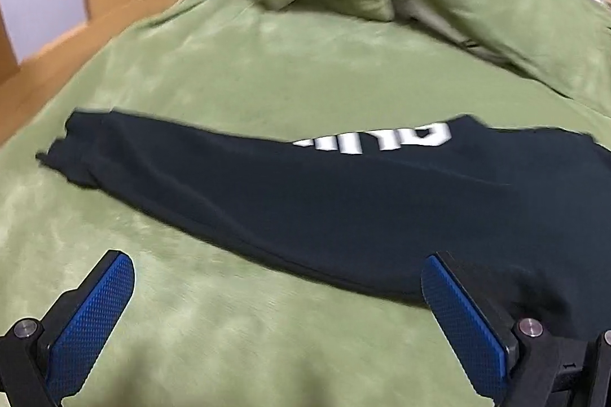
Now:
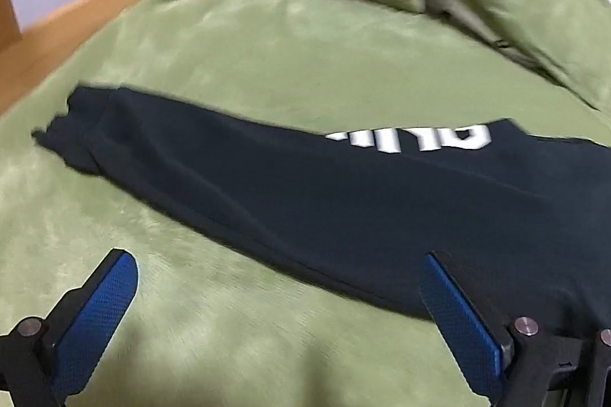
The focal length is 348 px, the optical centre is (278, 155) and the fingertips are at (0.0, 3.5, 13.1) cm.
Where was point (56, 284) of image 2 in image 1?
[64, 281]
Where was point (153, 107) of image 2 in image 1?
[142, 127]
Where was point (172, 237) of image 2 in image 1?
[161, 236]
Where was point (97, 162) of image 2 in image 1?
[95, 178]
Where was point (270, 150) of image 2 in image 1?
[244, 159]
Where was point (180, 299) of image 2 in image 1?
[170, 288]
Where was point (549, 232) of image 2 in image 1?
[512, 218]
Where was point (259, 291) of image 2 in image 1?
[239, 281]
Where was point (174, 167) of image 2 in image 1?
[161, 178]
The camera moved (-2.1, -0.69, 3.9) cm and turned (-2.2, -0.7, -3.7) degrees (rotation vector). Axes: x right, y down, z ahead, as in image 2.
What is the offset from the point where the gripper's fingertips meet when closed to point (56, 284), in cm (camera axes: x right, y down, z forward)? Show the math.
In image 1: (64, 281)
Lens distortion: too large to triangulate
Estimated depth ≈ 18.2 cm
Right of the camera ≈ -14.5 cm
Down from the camera ≈ 8.4 cm
Offset = (right, down, depth) - fingertips = (-14.5, 8.4, 18.2) - (0.0, 3.5, 13.1) = (-14.5, 4.9, 5.1) cm
Between the fingers? no
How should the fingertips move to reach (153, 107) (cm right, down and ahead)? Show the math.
In image 1: (142, 127)
Lens distortion: small
Corrected for the turn = (142, 127) rotated by (2.2, 0.7, 3.7) degrees = (149, 105)
Disparity in x = 149 - 153 = -4 px, too small to triangulate
Estimated depth ≈ 29.9 cm
Right of the camera ≈ -11.4 cm
Down from the camera ≈ -4.4 cm
Offset = (right, down, depth) - fingertips = (-11.4, -4.4, 29.9) - (0.0, 3.5, 13.1) = (-11.4, -7.9, 16.8) cm
Between the fingers? no
